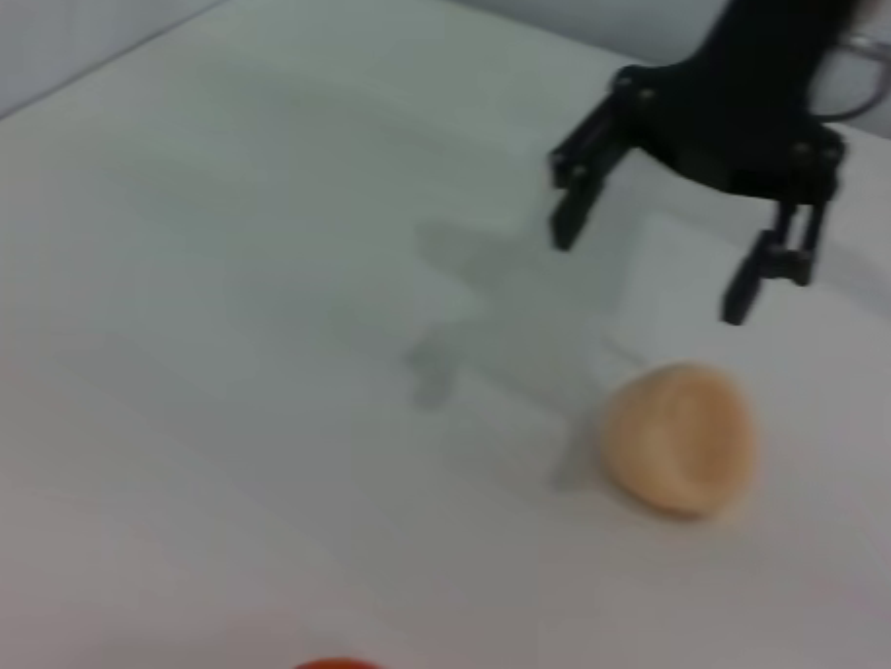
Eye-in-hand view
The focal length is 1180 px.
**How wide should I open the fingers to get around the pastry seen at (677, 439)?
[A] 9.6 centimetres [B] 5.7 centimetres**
B

